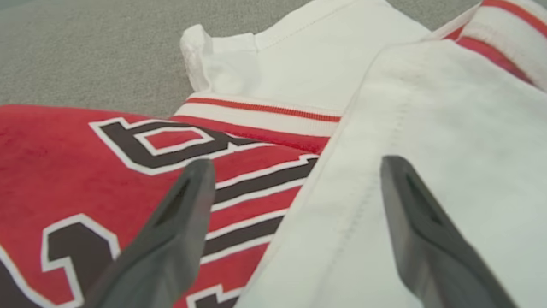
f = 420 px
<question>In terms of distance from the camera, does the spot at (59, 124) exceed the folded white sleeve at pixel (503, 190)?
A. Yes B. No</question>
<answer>A</answer>
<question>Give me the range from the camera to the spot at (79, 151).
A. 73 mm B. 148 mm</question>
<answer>B</answer>
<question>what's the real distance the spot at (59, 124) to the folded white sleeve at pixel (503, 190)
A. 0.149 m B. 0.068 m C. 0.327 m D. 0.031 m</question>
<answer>A</answer>
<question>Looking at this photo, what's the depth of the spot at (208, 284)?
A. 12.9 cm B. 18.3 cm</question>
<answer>A</answer>
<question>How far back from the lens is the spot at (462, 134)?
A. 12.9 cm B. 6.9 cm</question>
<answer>A</answer>
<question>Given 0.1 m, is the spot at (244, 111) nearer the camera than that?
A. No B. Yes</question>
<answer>A</answer>
